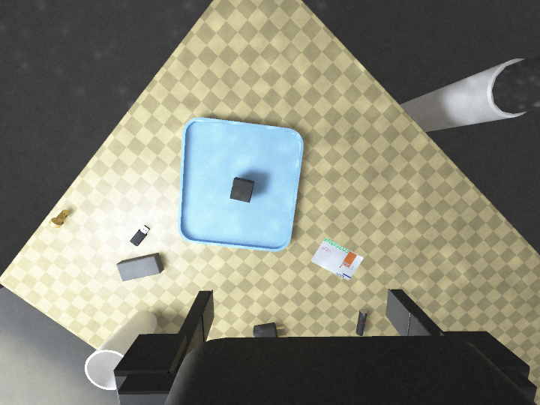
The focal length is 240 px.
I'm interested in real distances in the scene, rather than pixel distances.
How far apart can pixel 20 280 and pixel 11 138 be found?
1072 millimetres

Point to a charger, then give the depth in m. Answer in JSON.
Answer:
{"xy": [266, 330], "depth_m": 0.454}

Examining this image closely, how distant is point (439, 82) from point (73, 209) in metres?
1.426

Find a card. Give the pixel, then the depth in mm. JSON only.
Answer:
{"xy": [337, 259], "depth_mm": 451}

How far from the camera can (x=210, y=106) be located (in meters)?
0.398

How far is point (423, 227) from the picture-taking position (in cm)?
44.4

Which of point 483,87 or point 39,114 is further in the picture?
point 39,114

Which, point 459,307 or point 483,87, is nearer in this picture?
point 483,87

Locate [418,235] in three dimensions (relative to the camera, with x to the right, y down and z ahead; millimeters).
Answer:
(280, 61, 446)

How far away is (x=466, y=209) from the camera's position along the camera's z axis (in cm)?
43.9

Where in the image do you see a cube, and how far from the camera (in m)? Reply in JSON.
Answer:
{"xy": [241, 189], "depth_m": 0.388}

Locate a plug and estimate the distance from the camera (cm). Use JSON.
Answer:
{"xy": [139, 235], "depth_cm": 42.9}

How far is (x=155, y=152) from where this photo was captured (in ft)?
1.346

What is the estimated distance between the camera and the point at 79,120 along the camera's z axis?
1091 millimetres

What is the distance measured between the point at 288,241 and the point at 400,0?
4.054 feet

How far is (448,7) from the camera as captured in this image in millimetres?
1034

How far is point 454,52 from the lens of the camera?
1068mm

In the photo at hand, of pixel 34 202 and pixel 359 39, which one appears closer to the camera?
pixel 359 39

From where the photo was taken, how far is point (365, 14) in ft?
3.391

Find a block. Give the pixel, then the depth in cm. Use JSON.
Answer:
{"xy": [140, 267], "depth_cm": 42.8}

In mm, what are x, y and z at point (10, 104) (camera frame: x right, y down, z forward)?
(-1176, -443, 1073)

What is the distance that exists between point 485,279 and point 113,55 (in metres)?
1.486

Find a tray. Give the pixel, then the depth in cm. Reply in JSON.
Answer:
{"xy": [244, 159], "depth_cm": 41.2}
